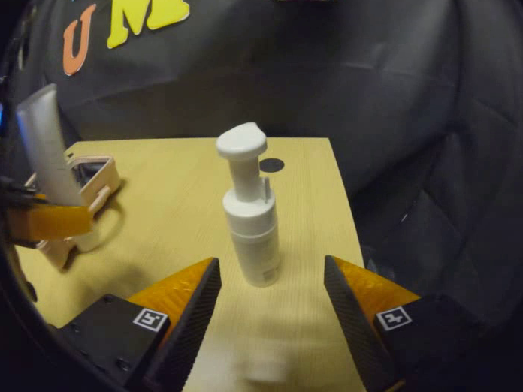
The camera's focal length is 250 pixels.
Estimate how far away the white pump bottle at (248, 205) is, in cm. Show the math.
Physical size ≈ 4.4 cm
Edge pixels: (224, 209), (275, 201)
Size in the image = √((275 − 224)² + (209 − 201)²) = 52 px
Depth = focal length × physical size / size in the image = 250 × 4.4 / 52 = 21.2 cm
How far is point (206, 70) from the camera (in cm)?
61.4
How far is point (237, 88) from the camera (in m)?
0.64
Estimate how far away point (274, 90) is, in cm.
63.3
